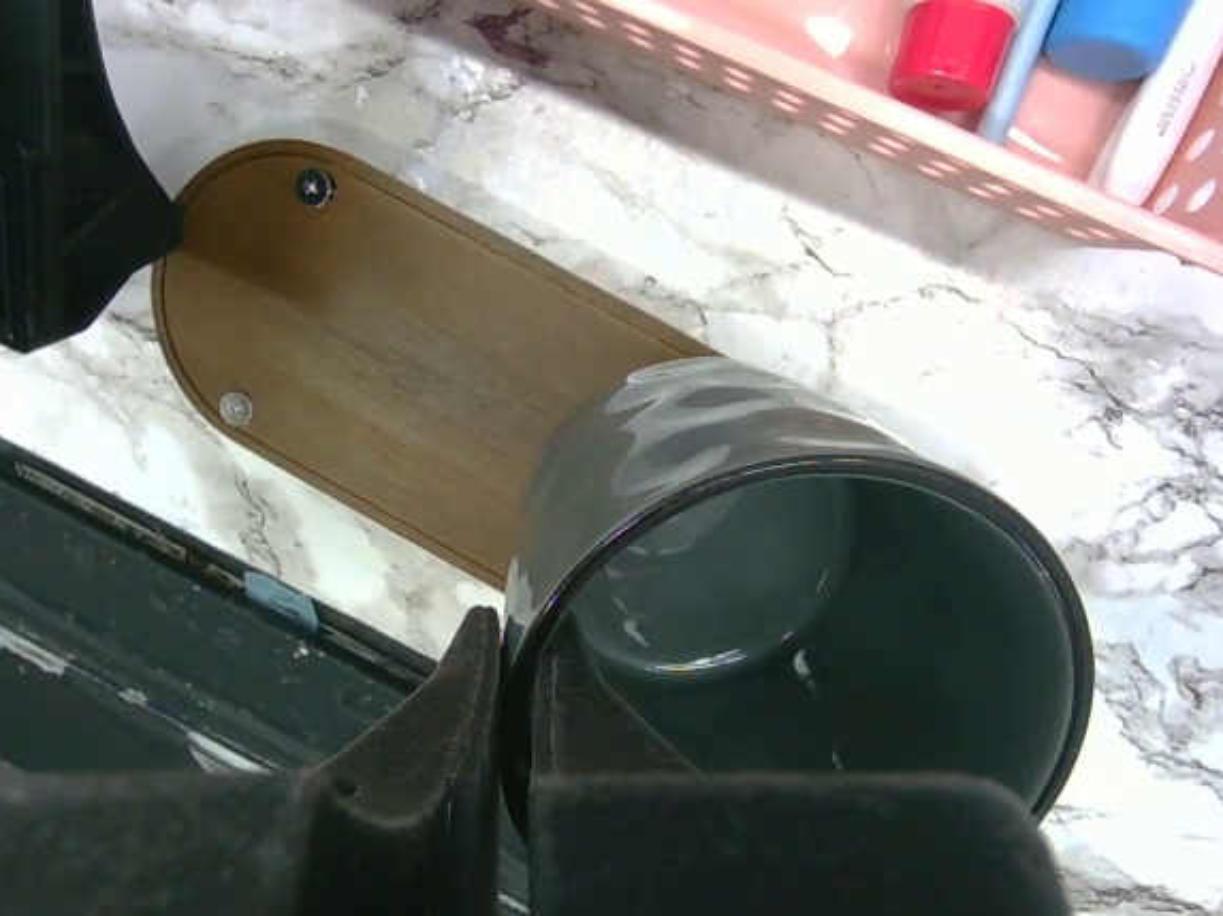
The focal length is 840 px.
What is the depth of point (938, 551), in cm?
15.6
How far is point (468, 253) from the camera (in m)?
0.253
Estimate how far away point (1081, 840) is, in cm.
30.3
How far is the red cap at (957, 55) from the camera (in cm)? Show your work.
Physical span ~ 2.6 cm
Edges: (902, 40), (999, 67)
Span in pixels = sqrt((999 - 902)**2 + (67 - 40)**2) = 101 px
Depth = focal length * physical span / span in pixels = 840 * 2.6 / 101 = 21.6 cm
